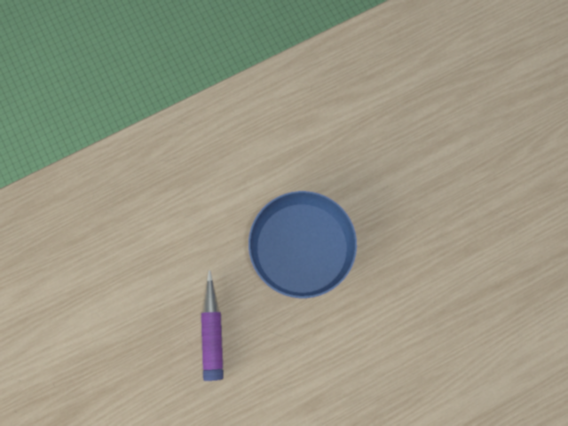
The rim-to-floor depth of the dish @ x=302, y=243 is 0.9 inches.
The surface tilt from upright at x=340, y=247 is 90 deg.
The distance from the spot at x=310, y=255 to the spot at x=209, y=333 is 4.2 inches.
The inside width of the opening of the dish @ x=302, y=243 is 3.4 inches.
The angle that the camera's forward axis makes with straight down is 13 deg.
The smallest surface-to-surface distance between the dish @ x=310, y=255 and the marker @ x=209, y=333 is 1.5 inches.
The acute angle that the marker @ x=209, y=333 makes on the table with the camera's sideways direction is 86 deg.
